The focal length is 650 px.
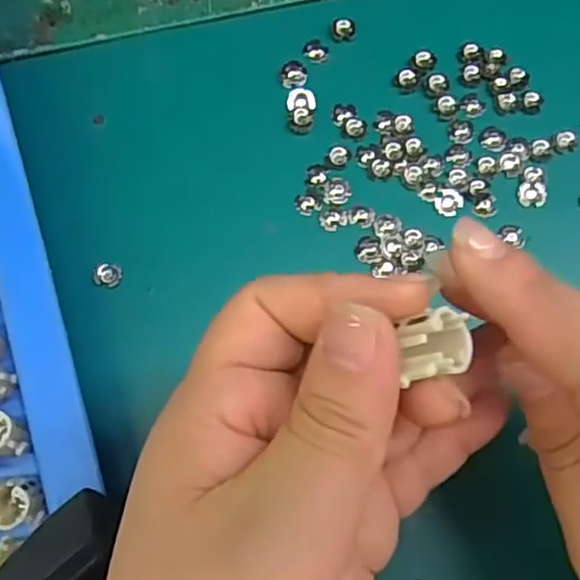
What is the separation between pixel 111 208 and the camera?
26.1 cm

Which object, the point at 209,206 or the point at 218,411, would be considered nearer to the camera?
the point at 218,411

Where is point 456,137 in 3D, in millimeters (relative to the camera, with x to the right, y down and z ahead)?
(68, -62, 268)

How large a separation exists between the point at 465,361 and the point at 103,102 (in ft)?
0.644

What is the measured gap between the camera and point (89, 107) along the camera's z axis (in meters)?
0.269

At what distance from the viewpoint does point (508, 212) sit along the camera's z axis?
10.21 inches

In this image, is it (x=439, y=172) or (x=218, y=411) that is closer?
(x=218, y=411)

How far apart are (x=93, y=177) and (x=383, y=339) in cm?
17.2

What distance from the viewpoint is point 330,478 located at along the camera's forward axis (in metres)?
0.128

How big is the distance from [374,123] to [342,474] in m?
0.176

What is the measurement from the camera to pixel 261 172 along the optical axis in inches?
10.45

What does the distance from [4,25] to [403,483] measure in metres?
0.247

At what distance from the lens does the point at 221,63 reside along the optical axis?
274 mm

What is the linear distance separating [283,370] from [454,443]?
57mm

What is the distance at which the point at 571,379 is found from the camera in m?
0.137

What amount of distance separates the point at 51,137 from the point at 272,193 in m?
0.093

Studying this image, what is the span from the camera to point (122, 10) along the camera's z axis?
0.922 feet

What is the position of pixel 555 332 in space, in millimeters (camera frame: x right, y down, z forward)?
(55, 9, 136)

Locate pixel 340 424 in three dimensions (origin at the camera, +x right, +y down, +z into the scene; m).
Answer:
(0.010, 0.028, 0.133)

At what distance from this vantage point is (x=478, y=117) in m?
0.271
